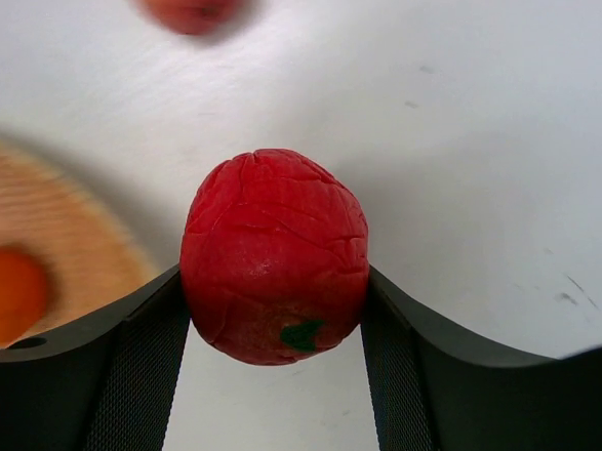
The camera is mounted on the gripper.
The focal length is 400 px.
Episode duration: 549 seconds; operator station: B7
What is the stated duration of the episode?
549 seconds
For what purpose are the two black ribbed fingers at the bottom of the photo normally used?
Grasping objects
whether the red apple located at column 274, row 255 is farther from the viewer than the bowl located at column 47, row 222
no
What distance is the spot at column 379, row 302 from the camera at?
11.2 centimetres
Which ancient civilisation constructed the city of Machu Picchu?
Machu Picchu was constructed by the Inca civilisation.
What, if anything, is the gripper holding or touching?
A round, wrinkled red object with a green spot
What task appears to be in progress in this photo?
Picking up or moving an object
